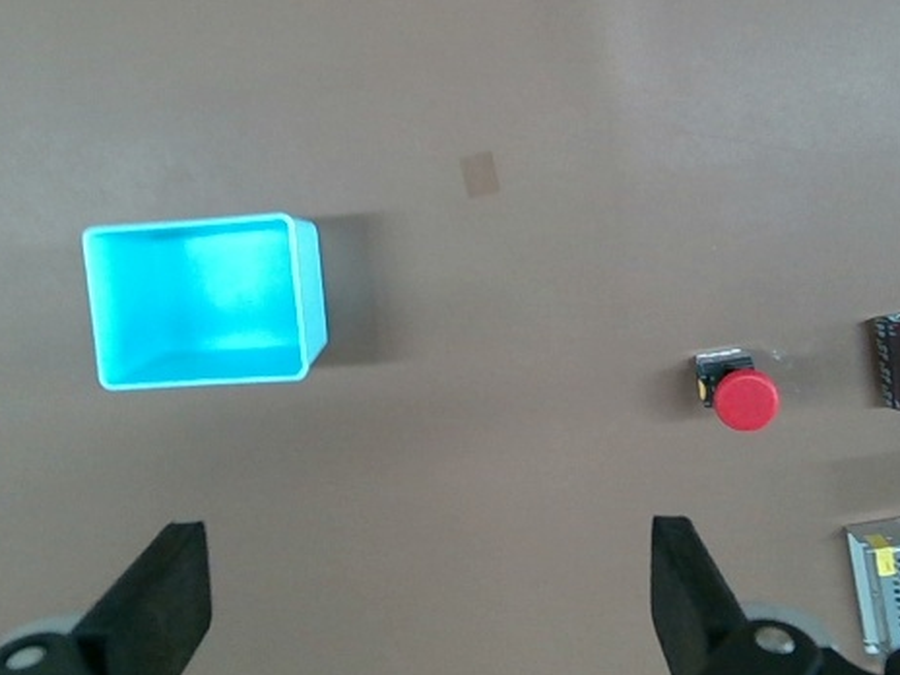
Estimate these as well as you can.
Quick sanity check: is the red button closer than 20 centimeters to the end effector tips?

no

